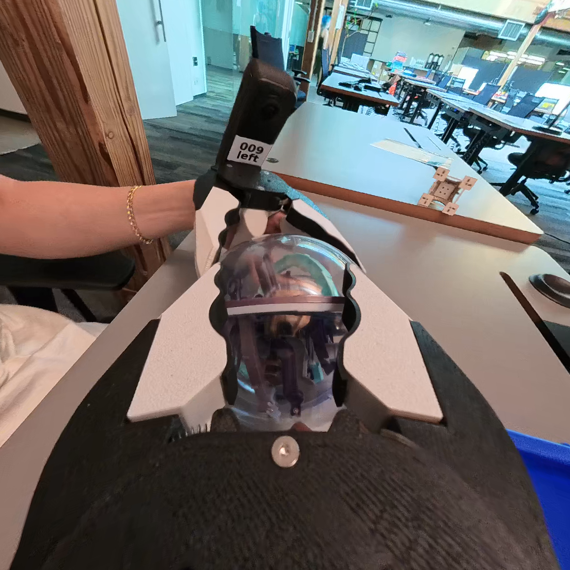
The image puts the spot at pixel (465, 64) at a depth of 185.6 in.
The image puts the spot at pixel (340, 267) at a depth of 5.9 in.
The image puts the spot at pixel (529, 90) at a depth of 168.5 in.
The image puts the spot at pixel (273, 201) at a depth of 9.3 in.
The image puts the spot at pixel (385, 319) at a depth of 3.5 in.
